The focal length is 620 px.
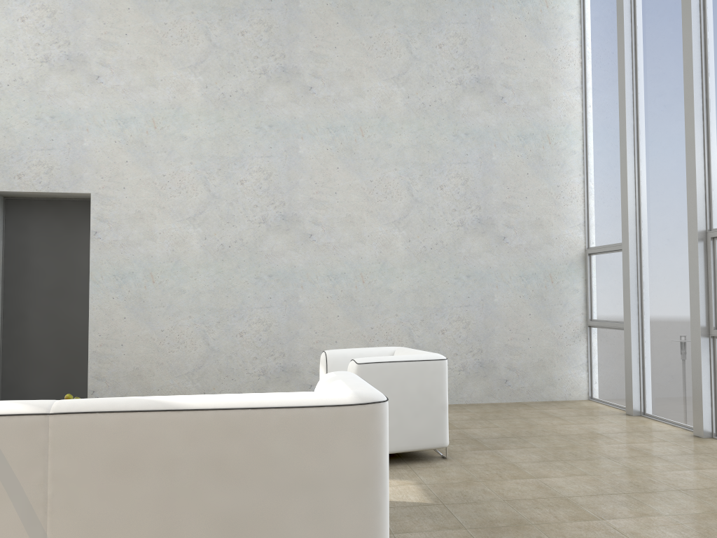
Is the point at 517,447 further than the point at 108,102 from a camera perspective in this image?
No

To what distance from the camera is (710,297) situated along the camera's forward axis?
4.86 m

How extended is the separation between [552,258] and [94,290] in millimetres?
4643

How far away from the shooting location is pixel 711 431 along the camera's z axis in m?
4.83

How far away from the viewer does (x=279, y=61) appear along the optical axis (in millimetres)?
6257

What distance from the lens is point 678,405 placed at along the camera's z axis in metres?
5.28

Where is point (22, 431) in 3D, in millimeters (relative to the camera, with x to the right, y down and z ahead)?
(-1232, 596, 2274)

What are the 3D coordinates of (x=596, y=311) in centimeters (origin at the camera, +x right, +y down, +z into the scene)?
(251, 45, 654)

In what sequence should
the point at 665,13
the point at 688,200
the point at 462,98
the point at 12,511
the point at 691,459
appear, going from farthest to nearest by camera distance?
the point at 462,98, the point at 665,13, the point at 688,200, the point at 691,459, the point at 12,511

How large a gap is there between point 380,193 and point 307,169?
0.78 meters

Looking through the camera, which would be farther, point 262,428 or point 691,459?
point 691,459

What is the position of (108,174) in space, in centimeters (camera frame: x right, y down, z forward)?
(-239, -91, 594)

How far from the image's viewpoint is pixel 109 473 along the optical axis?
232 centimetres

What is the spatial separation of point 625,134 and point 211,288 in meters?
4.22

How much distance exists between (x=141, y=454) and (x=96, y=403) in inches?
10.2

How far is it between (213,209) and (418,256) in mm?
2107

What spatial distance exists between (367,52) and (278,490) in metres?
5.07

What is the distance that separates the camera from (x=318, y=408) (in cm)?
245

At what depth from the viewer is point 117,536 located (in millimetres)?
2309

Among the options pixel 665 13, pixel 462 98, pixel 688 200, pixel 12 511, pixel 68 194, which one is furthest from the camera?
pixel 462 98

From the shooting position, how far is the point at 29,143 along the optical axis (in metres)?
5.84

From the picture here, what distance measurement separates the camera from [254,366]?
608 cm

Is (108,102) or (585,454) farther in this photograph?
(108,102)
